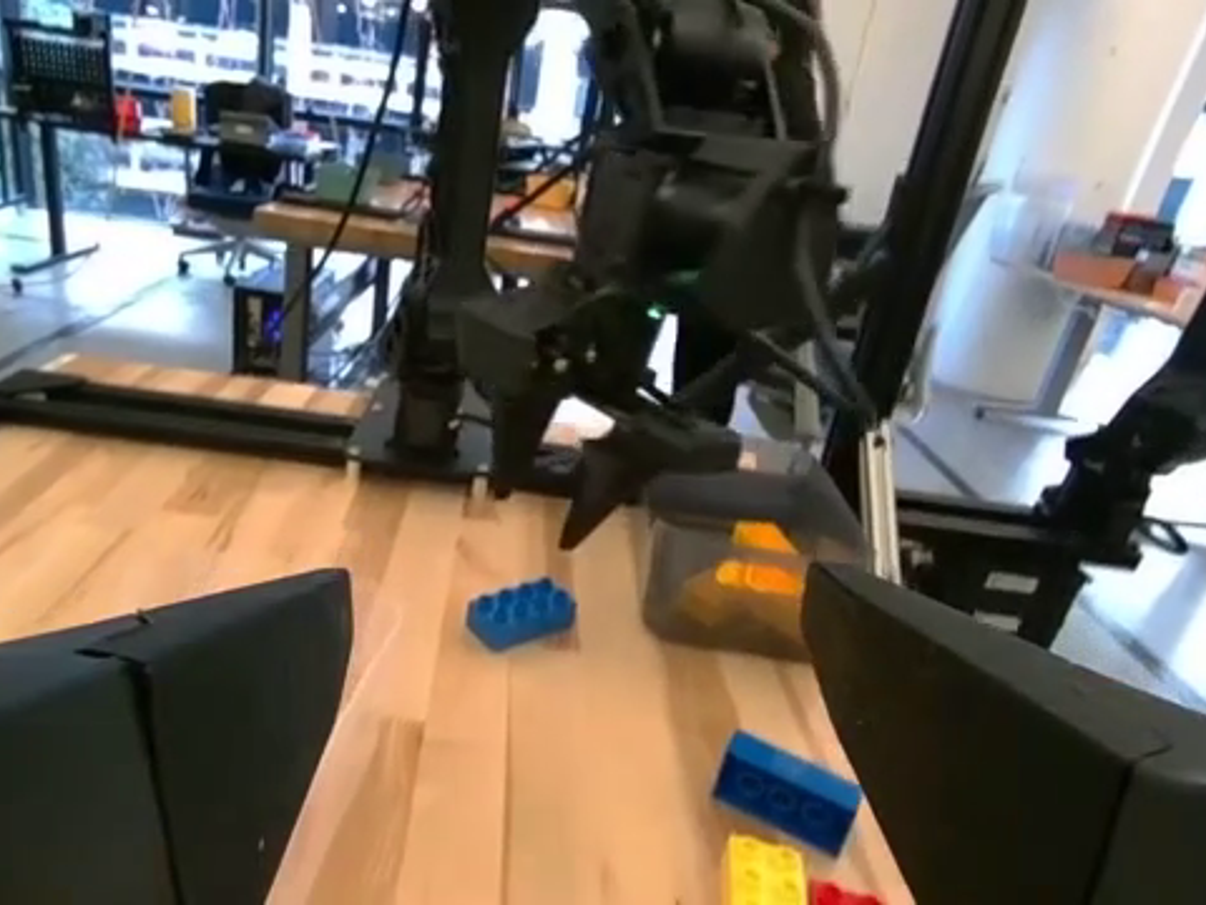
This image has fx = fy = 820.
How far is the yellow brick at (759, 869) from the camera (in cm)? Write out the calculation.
True size ~ 3.5 cm
Endpoints: (724, 869), (805, 869)
Apparent size = 805 - 724 = 81 px
Distance from the camera = focal length * true size / apparent size = 820 * 3.5 / 81 = 35.4 cm
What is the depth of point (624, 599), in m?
0.576
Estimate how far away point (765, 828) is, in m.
0.400
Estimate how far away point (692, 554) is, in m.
0.516
